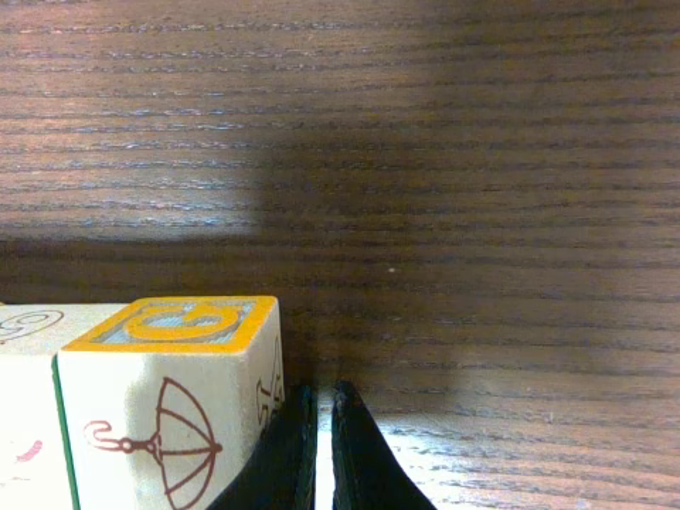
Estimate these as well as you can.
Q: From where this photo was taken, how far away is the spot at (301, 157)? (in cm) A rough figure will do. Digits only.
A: 9
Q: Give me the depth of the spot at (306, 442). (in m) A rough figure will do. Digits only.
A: 0.08
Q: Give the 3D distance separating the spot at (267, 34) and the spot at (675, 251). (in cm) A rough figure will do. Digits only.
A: 9
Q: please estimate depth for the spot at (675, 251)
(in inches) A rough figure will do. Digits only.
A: 4
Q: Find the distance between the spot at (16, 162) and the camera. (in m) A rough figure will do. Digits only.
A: 0.09
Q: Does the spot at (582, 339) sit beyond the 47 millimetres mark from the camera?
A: Yes.
